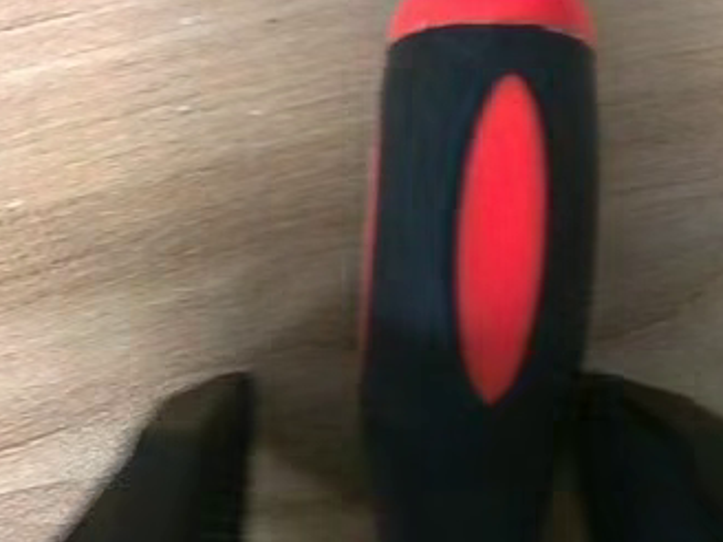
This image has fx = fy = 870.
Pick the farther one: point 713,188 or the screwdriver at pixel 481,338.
Point 713,188.

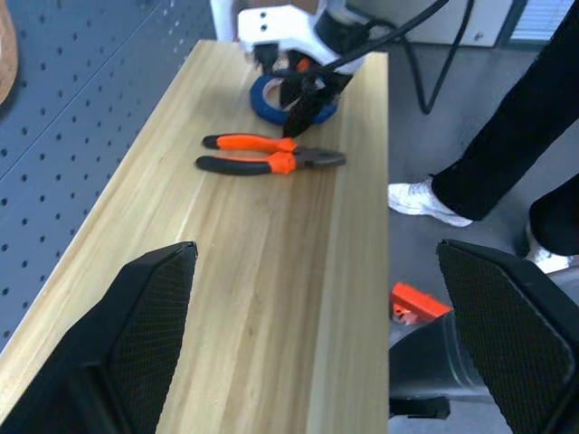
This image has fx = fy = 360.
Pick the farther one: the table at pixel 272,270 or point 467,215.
Point 467,215.

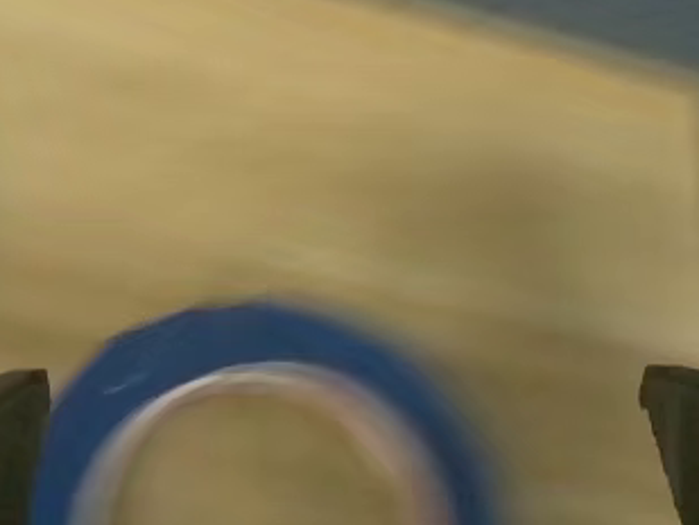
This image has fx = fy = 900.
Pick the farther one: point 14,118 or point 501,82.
Point 501,82.

